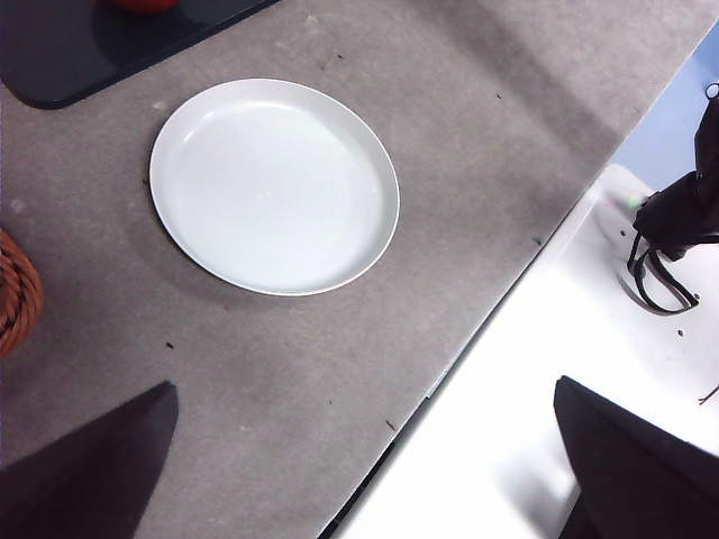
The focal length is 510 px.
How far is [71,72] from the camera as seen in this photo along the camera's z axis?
38.2 cm

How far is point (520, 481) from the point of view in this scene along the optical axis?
377mm

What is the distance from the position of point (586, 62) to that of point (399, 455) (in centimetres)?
49.4

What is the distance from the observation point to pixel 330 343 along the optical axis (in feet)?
1.215

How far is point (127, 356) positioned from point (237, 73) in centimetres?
25.1

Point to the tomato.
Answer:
[147,3]

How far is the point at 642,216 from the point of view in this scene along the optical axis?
50.6 centimetres

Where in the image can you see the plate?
(275, 185)

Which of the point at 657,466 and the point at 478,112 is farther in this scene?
the point at 478,112

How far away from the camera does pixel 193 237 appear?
36.3 cm

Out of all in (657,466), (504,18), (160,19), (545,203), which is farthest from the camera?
(504,18)

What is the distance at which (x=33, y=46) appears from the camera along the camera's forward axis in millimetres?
380

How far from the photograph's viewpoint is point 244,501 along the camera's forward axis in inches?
12.45

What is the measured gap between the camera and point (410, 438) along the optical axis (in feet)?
1.193

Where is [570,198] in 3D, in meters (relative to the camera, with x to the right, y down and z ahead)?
(0.197, -0.070, 0.499)

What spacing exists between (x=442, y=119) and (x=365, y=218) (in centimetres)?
14.5

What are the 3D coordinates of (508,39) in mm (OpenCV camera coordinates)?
(154, -253, 563)

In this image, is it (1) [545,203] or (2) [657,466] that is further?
(1) [545,203]

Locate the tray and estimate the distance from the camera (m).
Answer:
(67, 57), 0.386 m

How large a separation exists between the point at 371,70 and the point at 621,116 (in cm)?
29.4
